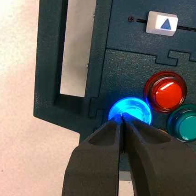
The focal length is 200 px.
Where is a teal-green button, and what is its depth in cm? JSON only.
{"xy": [187, 123], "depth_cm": 15.2}
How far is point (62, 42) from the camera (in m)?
0.149
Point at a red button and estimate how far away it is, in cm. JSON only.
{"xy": [165, 91], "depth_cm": 14.4}
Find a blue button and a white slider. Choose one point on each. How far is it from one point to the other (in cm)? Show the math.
Blue button: pixel (131, 108), depth ~ 14.3 cm
White slider: pixel (162, 23), depth ~ 12.6 cm
Difference in the image plane ~ 5.9 cm
Depth difference = 14.3 - 12.6 = 1.7 cm
Straight-line distance = sqrt(difference in the image plane**2 + depth difference**2) = sqrt(5.9**2 + 1.7**2) = 6.1 cm
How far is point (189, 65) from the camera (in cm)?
14.8
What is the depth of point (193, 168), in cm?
7.0
